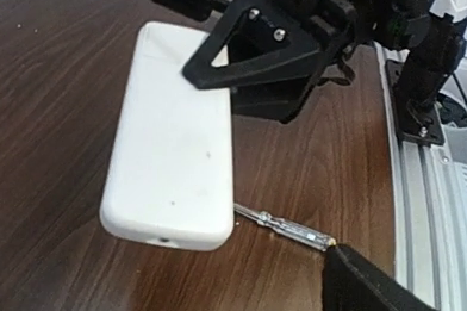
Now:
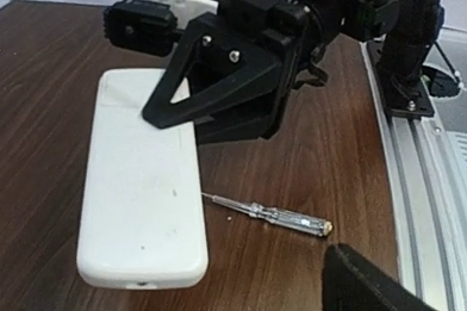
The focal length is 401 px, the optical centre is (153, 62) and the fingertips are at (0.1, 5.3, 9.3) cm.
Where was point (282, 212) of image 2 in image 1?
[289, 224]
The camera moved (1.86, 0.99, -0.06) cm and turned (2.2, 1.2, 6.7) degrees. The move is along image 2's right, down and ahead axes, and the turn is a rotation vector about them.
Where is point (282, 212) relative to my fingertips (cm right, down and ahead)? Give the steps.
Same point in image 1: (289, 224)
Lens distortion: too large to triangulate
Depth by eye ≈ 31.8 cm
Right of the camera ≈ 11.2 cm
Down from the camera ≈ 12.9 cm
From the fingertips = (right, down, depth) - fingertips = (11.2, 12.9, 31.8) - (0.1, 5.3, 9.3) = (11.1, 7.6, 22.5) cm
If I closed now, would that point be between the fingertips? no
